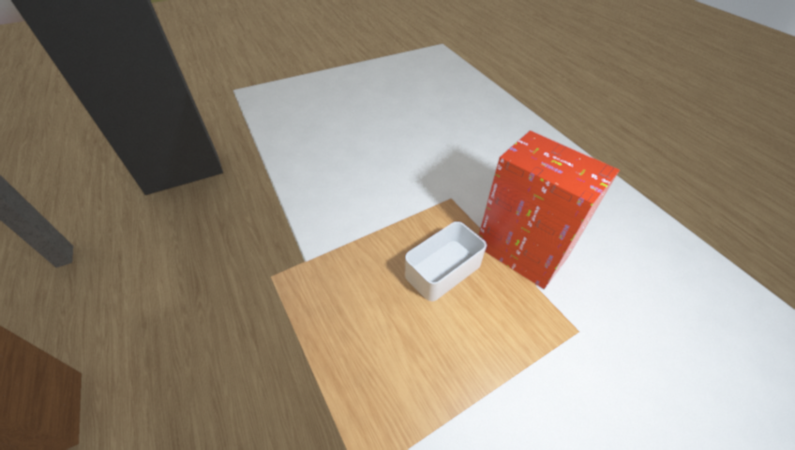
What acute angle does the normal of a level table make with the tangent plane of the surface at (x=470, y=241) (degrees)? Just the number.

0

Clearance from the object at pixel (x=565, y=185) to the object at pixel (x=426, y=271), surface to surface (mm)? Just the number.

20

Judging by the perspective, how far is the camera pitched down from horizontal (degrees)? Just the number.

49

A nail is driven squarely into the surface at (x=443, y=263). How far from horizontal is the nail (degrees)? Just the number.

90

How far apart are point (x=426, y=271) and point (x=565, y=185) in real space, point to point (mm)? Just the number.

307

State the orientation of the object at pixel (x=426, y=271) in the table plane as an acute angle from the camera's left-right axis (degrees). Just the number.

39

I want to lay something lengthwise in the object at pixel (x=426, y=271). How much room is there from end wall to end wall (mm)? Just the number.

142

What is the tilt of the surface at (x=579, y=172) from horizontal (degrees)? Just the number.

0

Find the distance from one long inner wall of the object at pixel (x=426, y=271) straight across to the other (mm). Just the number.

81

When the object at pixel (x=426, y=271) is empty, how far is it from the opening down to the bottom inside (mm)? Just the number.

59

